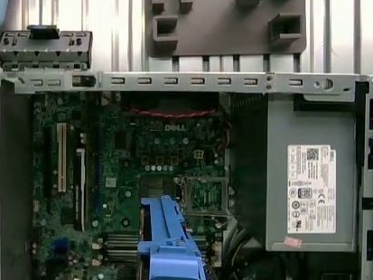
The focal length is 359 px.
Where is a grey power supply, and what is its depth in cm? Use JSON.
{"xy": [309, 181], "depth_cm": 31.0}
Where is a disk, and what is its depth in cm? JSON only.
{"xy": [173, 266], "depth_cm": 12.5}
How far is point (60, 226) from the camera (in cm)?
45.4
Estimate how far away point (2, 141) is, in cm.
31.3
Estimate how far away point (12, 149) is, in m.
0.356
